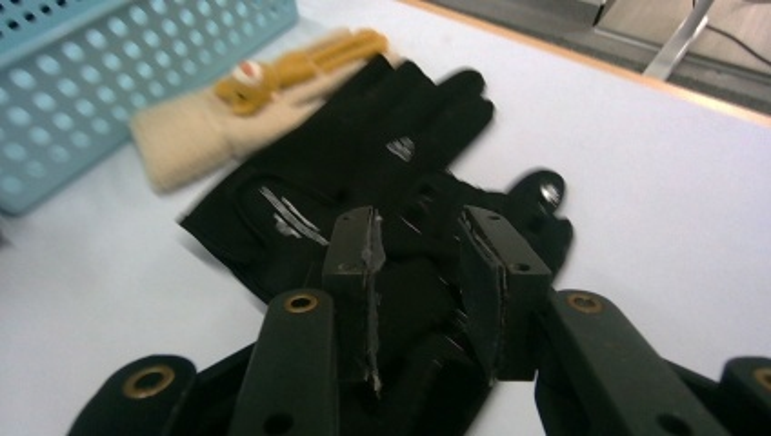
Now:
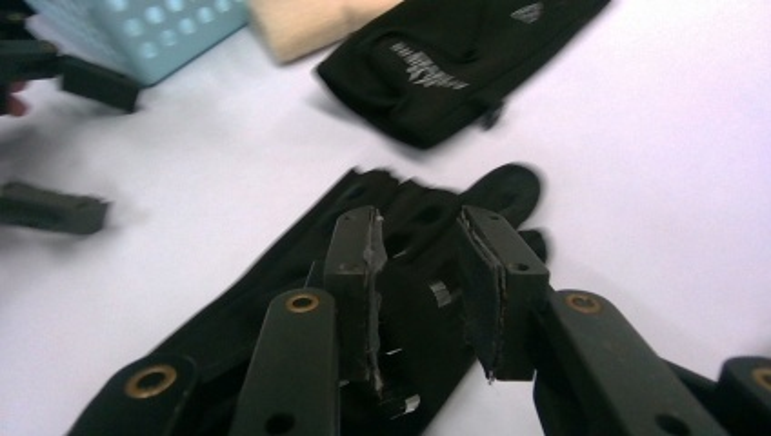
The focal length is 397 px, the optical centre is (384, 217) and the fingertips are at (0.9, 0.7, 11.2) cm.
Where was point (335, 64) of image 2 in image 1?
[204, 211]
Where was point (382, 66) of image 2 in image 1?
[249, 214]
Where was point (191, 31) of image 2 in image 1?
[64, 158]
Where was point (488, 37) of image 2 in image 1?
[365, 173]
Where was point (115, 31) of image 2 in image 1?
out of view
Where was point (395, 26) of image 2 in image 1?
[266, 168]
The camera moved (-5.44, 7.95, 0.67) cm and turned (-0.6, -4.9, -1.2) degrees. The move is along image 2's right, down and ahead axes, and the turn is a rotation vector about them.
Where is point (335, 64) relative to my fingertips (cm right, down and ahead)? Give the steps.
Same point in image 1: (204, 211)
Lens distortion: small
With the camera's turn undone = (204, 211) rotated by (0.6, 4.9, 1.2) degrees = (244, 204)
Parallax in y = 204 - 64 = 140 px
Pixels from centre = 204 - 217 = -13 px
Depth = (focal length * move down - pixels from centre * move ahead) / parallax = (397 * 7.95 - (-13) * 0.67) / 140 = (3156.15 - (-8.71)) / 140 = 3164.86 / 140 = 22.6 cm
Right of the camera = (x - centre x) * depth / focal length = (335 - 384) * 22.6 / 397 = -2.8 cm
Down from the camera = (y - centre y) * depth / focal length = (64 - 217) * 22.6 / 397 = -8.7 cm
Offset = (right, down, depth) - fingertips = (-2.8, -8.7, 22.6) - (0.9, 0.7, 11.2) = (-3.7, -9.4, 11.4) cm
Would the fingertips close on that exact spot? no
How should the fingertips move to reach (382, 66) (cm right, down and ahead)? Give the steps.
Same point in image 1: (249, 214)
Lens distortion: small
With the camera's turn undone = (249, 214) rotated by (0.6, 4.9, 1.2) degrees = (286, 208)
Parallax in y = 208 - 66 = 142 px
Pixels from centre = 208 - 217 = -9 px
Depth = (focal length * move down - pixels from centre * move ahead) / parallax = (397 * 7.95 - (-9) * 0.67) / 142 = (3156.15 - (-6.03)) / 142 = 3162.18 / 142 = 22.3 cm
Right of the camera = (x - centre x) * depth / focal length = (382 - 384) * 22.3 / 397 = -0.1 cm
Down from the camera = (y - centre y) * depth / focal length = (66 - 217) * 22.3 / 397 = -8.5 cm
Offset = (right, down, depth) - fingertips = (-0.1, -8.5, 22.3) - (0.9, 0.7, 11.2) = (-1.0, -9.2, 11.1) cm
Would the fingertips close on that exact spot? no
